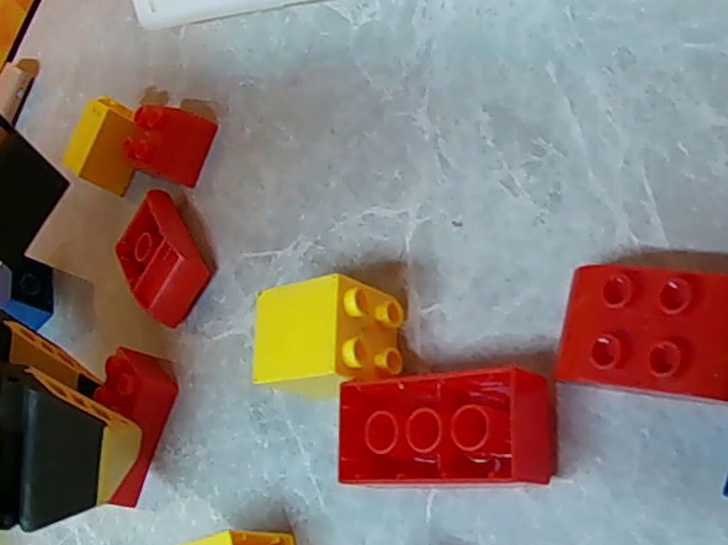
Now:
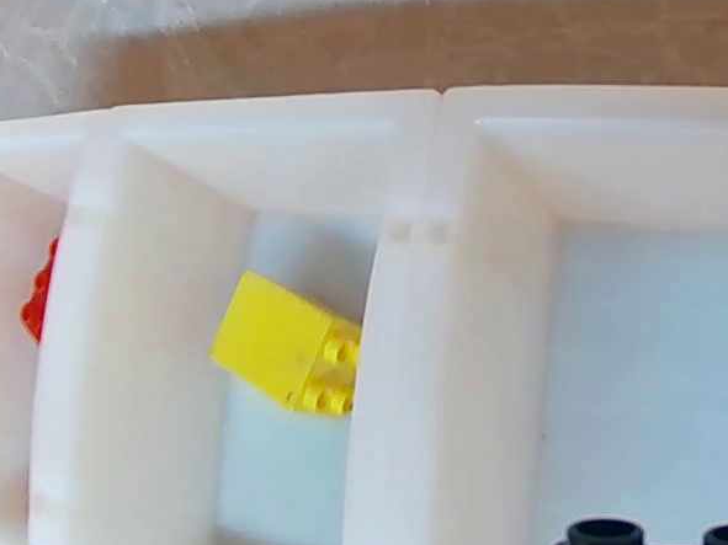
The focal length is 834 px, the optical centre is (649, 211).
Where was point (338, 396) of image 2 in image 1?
out of view
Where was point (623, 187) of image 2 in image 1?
out of view
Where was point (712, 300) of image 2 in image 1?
out of view
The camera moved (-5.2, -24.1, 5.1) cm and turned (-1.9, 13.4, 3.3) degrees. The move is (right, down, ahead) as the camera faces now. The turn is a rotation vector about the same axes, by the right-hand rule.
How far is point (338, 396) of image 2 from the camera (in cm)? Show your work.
In image 1: out of view, so can't triangulate
Estimated depth ≈ 24.0 cm
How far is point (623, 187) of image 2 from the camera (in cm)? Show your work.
In image 1: out of view, so can't triangulate
Estimated depth ≈ 21.7 cm
